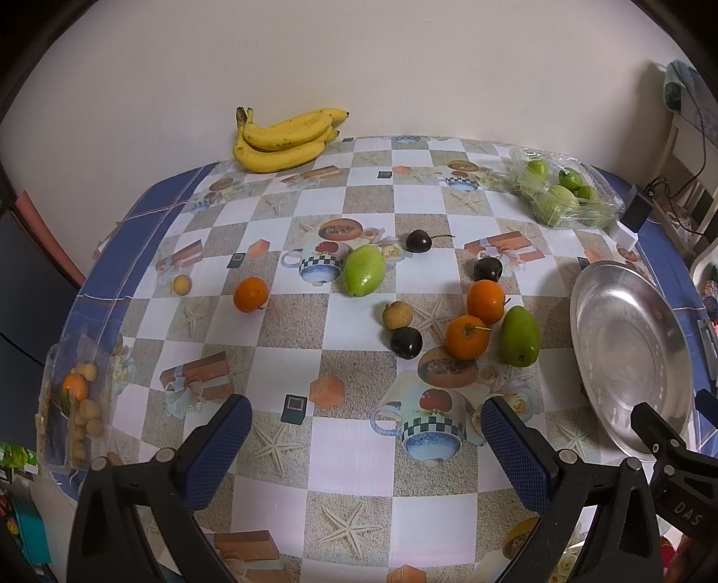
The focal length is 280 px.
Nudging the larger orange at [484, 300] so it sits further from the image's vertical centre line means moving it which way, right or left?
right

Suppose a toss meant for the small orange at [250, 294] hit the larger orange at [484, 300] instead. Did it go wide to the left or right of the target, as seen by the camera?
right

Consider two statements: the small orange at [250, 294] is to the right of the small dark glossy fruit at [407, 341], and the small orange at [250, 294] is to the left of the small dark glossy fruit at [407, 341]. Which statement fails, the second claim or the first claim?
the first claim

